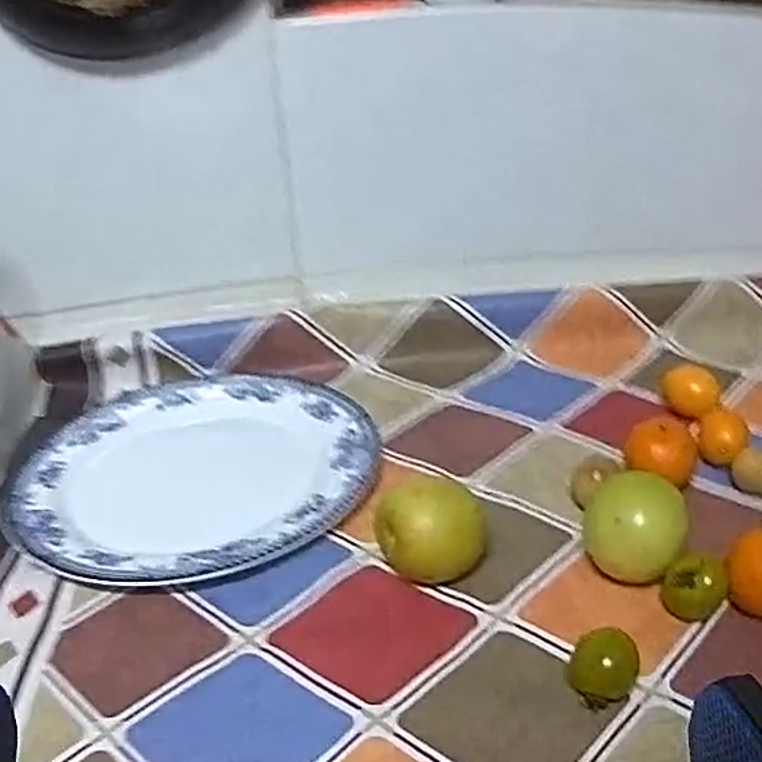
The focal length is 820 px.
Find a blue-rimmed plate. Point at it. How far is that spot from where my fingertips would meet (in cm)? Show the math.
Where the fingertips would meet: pixel (350, 661), depth: about 13.1 cm
Blue-rimmed plate: pixel (210, 477), depth: about 46.8 cm
Ahead = object depth - fingertip depth = 46.8 - 13.1 = 33.7 cm
Right of the fingertips: about -8.1 cm
Down from the fingertips: about -1.8 cm
Distance = sqrt(ahead^2 + right^2 + down^2) = sqrt(33.7^2 + (-8.1)^2 + (-1.8)^2) = 34.7 cm
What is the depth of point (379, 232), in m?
0.568
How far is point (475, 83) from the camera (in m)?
0.514
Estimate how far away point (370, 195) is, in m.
0.553
